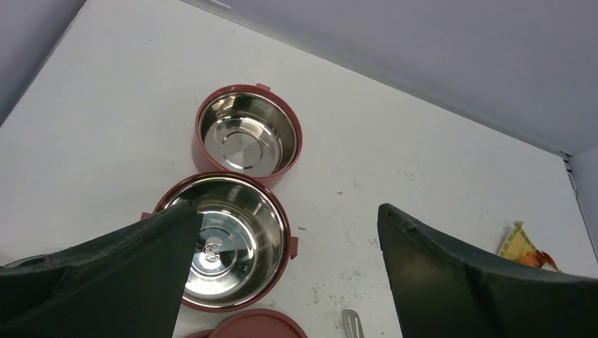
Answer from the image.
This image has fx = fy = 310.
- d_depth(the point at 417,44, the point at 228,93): 167 mm
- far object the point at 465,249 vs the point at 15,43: the point at 15,43
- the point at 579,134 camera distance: 758 mm
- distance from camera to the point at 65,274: 65 mm
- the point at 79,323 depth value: 69 mm
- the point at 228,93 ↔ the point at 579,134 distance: 872 mm
